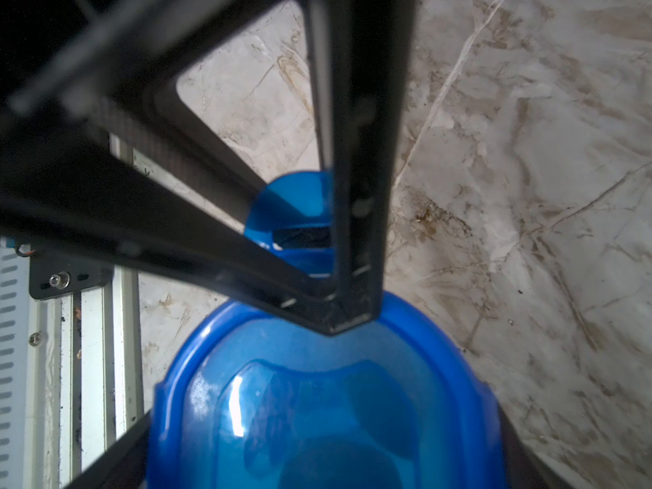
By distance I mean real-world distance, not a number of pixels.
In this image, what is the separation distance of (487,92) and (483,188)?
3.09 inches

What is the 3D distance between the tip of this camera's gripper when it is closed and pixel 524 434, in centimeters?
17.4

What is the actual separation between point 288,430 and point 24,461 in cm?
29.4

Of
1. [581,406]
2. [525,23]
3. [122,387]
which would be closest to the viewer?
[581,406]

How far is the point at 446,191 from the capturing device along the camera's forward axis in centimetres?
21.9

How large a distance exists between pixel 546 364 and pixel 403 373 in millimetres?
189

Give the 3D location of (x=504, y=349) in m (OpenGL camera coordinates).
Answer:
(0.124, -0.068, -0.195)

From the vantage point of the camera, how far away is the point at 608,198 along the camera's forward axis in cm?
20.7

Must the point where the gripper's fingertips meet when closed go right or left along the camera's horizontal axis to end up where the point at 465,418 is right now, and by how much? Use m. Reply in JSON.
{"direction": "right", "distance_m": 0.033}

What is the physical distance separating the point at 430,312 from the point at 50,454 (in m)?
0.312

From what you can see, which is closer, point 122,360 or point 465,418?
point 465,418

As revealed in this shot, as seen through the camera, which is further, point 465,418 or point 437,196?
point 437,196

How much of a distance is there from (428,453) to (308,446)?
0.027 meters

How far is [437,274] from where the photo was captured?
208 mm

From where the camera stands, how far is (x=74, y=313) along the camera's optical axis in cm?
23.0

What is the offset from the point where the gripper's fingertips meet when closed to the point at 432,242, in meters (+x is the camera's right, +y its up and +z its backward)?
(0.084, 0.051, -0.117)

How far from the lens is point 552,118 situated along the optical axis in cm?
22.1

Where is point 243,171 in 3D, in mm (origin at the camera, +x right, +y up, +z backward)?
(-21, 17, -70)

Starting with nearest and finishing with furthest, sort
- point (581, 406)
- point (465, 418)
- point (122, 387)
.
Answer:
point (465, 418) → point (581, 406) → point (122, 387)

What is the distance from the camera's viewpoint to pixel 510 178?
216 mm

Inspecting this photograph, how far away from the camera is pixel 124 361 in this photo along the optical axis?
21.8cm

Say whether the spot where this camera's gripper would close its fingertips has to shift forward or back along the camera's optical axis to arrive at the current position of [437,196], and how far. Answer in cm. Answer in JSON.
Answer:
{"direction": "forward", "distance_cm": 12.3}

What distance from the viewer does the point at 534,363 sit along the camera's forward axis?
19.2 centimetres

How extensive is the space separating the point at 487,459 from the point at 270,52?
0.994ft

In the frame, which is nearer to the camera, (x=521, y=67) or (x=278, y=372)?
(x=278, y=372)

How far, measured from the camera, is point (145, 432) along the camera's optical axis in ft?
0.225

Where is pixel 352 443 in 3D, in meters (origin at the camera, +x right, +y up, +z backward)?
(0.006, -0.043, -0.064)
